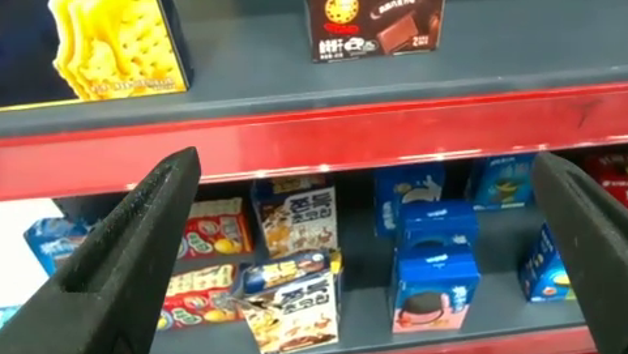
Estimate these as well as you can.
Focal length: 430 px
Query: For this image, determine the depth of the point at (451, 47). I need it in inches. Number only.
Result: 12.3
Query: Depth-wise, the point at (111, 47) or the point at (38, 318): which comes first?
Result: point at (38, 318)
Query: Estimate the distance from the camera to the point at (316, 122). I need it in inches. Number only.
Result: 10.7
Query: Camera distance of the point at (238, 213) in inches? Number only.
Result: 23.7
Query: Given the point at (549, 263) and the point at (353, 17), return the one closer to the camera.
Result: point at (353, 17)
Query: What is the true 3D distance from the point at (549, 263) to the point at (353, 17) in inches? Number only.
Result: 17.6
